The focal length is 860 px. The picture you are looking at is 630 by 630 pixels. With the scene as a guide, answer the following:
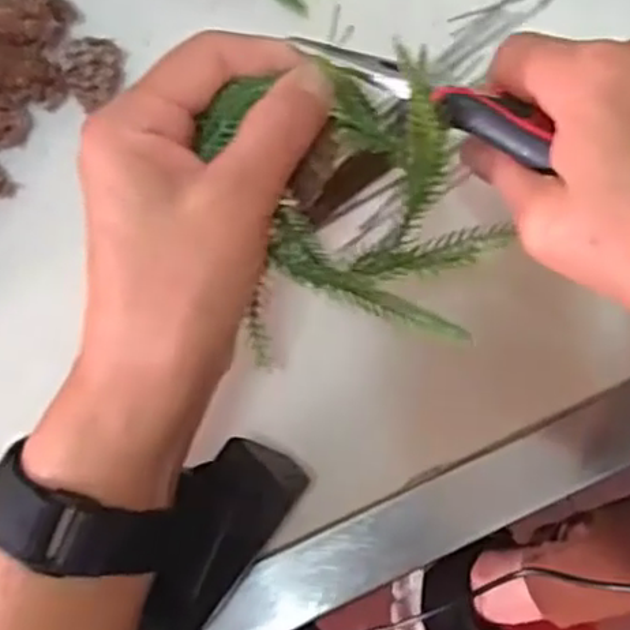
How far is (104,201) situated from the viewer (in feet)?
0.841

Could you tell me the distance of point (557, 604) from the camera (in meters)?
0.770

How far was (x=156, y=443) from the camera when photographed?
268 mm

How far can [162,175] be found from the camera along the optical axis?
0.257 meters

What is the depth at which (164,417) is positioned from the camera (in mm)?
265

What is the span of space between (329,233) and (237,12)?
0.123 m

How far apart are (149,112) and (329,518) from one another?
0.169 metres

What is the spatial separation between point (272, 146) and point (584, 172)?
94mm

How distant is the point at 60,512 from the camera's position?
26.6 cm

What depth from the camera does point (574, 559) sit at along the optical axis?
75.5cm

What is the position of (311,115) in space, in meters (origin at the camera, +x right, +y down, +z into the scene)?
(0.000, -0.063, 0.269)

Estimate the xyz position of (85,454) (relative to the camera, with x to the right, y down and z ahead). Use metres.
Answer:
(-0.066, 0.040, 0.261)

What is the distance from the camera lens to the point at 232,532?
0.297 m

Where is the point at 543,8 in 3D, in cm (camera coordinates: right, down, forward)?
(10.9, -14.6, 39.3)

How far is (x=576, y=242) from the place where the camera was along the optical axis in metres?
0.233
